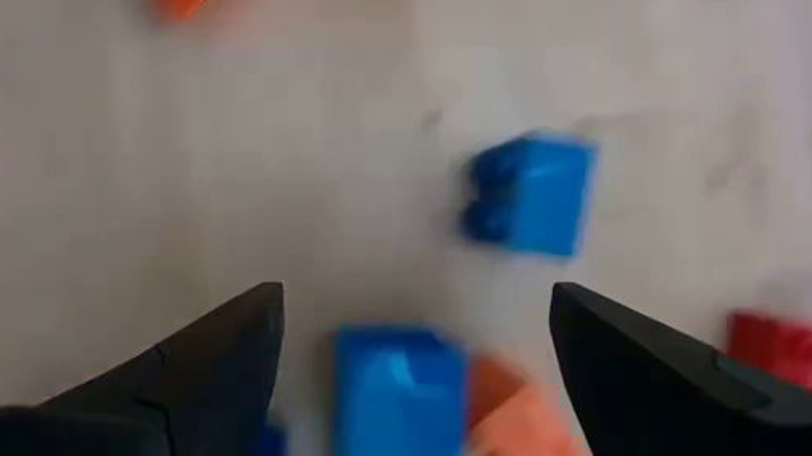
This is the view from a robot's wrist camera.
Operator: alignment move for the orange block at (521,437)? Give it in cm. Answer in a sentence.
Robot: To center the orange block at (521,437) on the tool axis, the gripper moves 2.9 cm to the right and 4.5 cm down.
Operator: Figure out if the end effector must move up or down in its own image frame to point at the blue block at (400,418). Answer in a sentence.
Robot: In the camera picture, the vertical way to aim at the blue block at (400,418) is down.
Operator: how far away is the orange block at (521,437) from the camera in this shot
Give it in cm. Answer in a sentence.
Robot: In camera coordinates, the orange block at (521,437) has a depth of 13.3 cm.
Operator: How far should the hand move laterally to line up with the blue block at (400,418)? Give it in cm. Answer in a sentence.
Robot: The lateral shift required before the jaws line up with the blue block at (400,418) is 0.3 cm to the left.
Operator: Forward gap along the tool axis between gripper tips and the blue block at (400,418)? Give it in cm. Answer in a sentence.
Robot: The blue block at (400,418) lies ahead of the gripper tips, along the gripper axis, by 0.7 cm.
